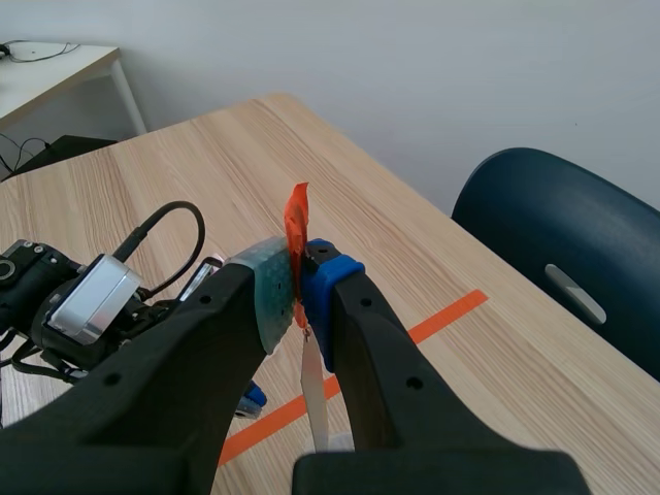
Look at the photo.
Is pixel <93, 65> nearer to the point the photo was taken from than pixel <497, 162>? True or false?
False

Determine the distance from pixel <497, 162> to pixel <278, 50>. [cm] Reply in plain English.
The real-world distance between pixel <497, 162> and pixel <278, 50> is approximately 69.8 cm.

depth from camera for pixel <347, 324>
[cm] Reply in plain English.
Seen from the camera, pixel <347, 324> lies at a depth of 8.8 cm.

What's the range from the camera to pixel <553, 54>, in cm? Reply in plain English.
Seen from the camera, pixel <553, 54> lies at a depth of 73.2 cm.

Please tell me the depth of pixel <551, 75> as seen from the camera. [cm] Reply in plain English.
Measured from the camera, pixel <551, 75> is 75.9 cm away.

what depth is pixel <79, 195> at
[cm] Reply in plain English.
Along the camera's viewing axis, pixel <79, 195> is 69.2 cm out.

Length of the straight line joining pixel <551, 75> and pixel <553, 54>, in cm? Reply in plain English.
In the real scene, pixel <551, 75> and pixel <553, 54> are separated by 4.1 cm, point to point.

